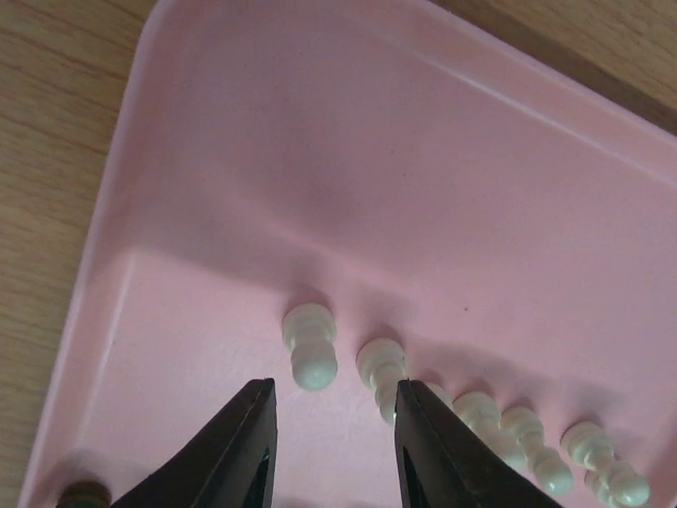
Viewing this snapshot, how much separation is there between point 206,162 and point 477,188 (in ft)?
0.252

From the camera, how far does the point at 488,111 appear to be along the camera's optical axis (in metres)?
0.114

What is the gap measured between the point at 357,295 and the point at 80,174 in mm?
83

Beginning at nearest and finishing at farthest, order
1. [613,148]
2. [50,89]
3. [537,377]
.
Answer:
1. [50,89]
2. [613,148]
3. [537,377]

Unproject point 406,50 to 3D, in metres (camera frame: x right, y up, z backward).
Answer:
(0.019, 0.053, -0.106)

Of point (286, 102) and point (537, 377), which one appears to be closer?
point (286, 102)

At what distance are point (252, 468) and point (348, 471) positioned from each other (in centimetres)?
8.4

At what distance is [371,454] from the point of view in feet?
0.477

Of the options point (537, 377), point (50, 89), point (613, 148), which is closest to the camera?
point (50, 89)

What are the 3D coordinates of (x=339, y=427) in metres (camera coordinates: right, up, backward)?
(0.002, -0.058, -0.140)

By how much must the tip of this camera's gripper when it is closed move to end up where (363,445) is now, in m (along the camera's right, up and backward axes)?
(0.009, -0.031, -0.048)

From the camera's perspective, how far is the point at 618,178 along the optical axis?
126 millimetres

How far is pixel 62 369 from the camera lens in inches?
4.26

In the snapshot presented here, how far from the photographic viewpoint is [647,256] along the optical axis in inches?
5.35

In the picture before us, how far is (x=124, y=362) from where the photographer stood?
4.80 inches

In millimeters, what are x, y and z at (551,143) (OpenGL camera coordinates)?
(63, 33, -119)

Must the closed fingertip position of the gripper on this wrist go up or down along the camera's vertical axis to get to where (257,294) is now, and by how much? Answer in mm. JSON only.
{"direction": "up", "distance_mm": 23}

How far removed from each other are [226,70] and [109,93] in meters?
0.030

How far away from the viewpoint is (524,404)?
0.485 feet

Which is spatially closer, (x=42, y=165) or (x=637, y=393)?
(x=42, y=165)

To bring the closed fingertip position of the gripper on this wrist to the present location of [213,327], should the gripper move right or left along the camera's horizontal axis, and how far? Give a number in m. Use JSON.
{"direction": "left", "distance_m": 0.037}

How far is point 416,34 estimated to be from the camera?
0.103m

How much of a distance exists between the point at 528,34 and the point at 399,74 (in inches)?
1.52

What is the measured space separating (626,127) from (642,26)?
0.099 ft

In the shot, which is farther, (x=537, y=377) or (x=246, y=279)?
(x=537, y=377)

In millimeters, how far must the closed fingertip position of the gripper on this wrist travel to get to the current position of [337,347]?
36

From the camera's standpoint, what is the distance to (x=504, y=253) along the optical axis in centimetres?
12.8
